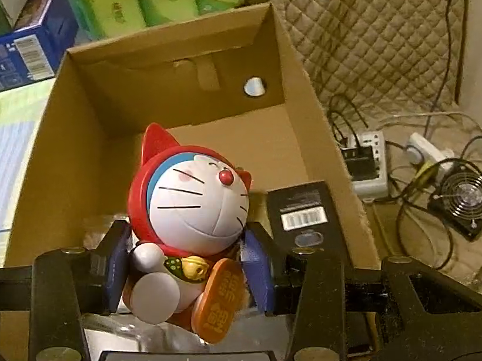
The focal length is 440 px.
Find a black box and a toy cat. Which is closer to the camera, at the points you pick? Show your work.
Black box: pixel (300, 214), depth ~ 28.2 cm
Toy cat: pixel (188, 226), depth ~ 12.8 cm
Compare the depths: 12.8 < 28.2
Answer: toy cat
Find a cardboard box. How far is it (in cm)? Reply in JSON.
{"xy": [312, 97], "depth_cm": 29.8}
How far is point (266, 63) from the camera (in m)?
0.444
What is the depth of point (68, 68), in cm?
42.1
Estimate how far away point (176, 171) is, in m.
0.135
